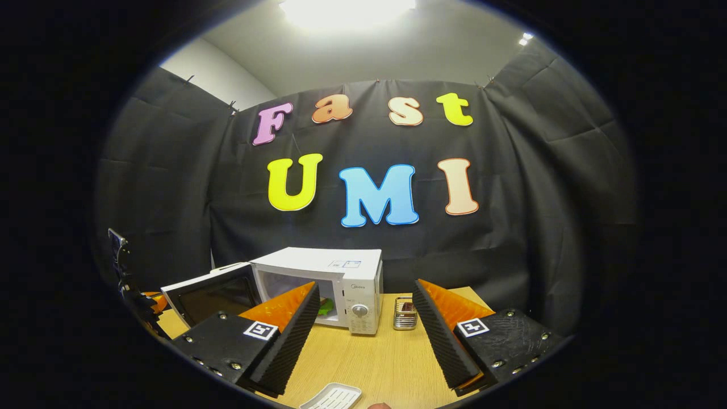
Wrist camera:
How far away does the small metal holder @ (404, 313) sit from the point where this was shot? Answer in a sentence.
The depth of the small metal holder @ (404, 313) is 44.2 cm.

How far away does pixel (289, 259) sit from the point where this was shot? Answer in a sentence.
The depth of pixel (289, 259) is 57.1 cm.

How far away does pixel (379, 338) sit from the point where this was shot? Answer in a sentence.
The depth of pixel (379, 338) is 41.5 cm.

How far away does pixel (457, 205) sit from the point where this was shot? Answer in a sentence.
The depth of pixel (457, 205) is 74.7 cm.

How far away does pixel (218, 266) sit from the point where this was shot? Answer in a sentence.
The depth of pixel (218, 266) is 89.1 cm.

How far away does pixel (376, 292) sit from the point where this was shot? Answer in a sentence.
The depth of pixel (376, 292) is 42.6 cm.

